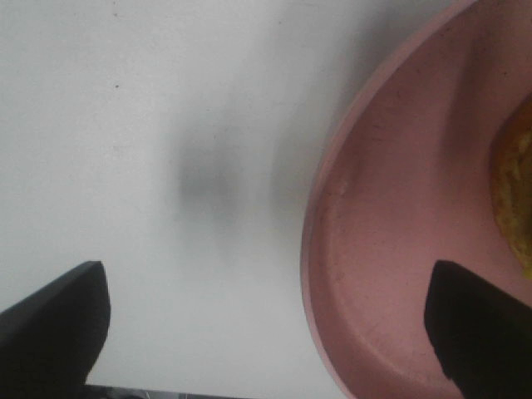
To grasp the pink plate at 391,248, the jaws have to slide right.
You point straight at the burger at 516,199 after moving 3.8 in right and 0.4 in up.
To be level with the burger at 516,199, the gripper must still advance 1.7 in.
